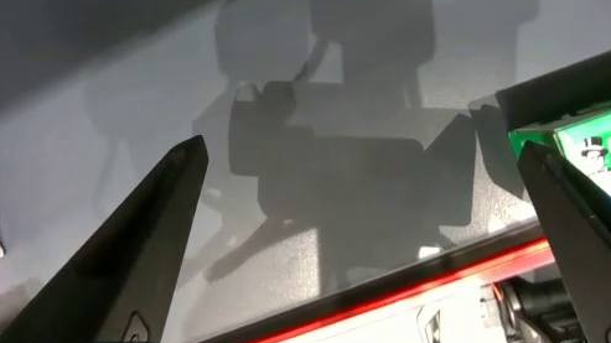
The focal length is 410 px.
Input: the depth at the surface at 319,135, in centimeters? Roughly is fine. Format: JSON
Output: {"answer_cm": 16}
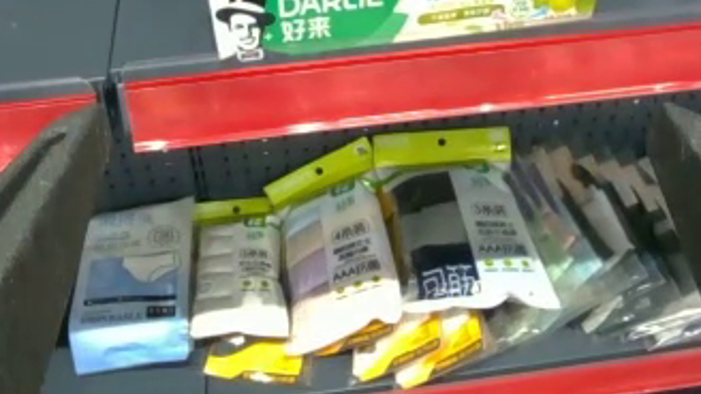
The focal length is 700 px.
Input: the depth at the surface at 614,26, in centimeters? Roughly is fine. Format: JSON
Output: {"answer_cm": 41}
